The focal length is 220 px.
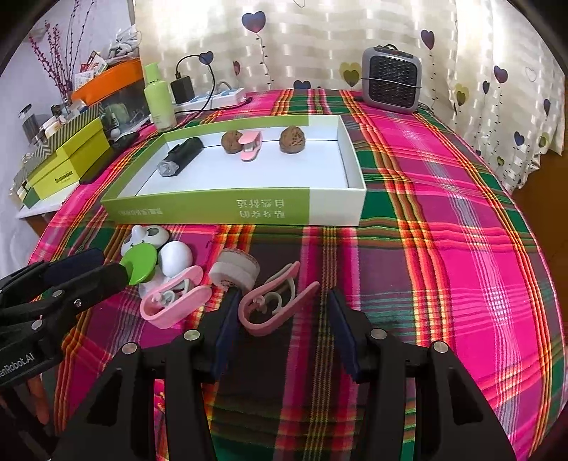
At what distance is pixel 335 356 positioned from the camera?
103 millimetres

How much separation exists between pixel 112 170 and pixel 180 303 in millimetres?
338

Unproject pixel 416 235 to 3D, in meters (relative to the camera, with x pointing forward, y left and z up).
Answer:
(0.147, -0.104, 0.002)

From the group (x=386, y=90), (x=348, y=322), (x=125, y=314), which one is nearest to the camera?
(x=348, y=322)

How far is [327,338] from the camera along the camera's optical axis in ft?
0.361

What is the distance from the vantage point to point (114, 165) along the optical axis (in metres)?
0.293

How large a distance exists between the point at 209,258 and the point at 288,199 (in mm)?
70

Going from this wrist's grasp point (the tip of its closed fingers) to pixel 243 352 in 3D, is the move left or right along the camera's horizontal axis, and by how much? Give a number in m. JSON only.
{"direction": "left", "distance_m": 0.023}

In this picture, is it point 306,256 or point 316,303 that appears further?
point 306,256

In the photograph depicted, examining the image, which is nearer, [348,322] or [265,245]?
[348,322]

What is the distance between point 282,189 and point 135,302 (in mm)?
135

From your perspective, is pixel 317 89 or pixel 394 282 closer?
pixel 394 282

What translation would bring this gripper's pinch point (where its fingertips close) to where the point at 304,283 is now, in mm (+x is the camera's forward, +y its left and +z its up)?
(4, -12, 8)

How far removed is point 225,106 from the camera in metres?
0.406

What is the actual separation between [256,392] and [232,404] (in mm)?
15

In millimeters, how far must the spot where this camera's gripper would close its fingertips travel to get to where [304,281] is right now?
16

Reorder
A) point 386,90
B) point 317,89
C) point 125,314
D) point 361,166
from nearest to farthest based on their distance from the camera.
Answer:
point 125,314, point 361,166, point 386,90, point 317,89

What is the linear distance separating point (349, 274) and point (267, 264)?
0.054 m

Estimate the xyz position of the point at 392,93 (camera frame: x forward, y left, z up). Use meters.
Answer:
(0.306, -0.207, 0.272)

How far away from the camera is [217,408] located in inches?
3.43

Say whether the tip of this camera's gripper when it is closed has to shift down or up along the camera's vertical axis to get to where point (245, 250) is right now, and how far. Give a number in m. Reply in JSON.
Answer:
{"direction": "up", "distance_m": 0.028}

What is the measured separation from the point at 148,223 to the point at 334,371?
0.637 ft

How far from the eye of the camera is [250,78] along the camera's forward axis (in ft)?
1.551

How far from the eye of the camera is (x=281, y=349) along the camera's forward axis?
0.109 metres

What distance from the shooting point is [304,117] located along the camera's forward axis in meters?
0.227

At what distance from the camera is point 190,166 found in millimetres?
239

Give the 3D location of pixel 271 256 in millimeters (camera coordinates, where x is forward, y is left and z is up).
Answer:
(148, 7, -13)
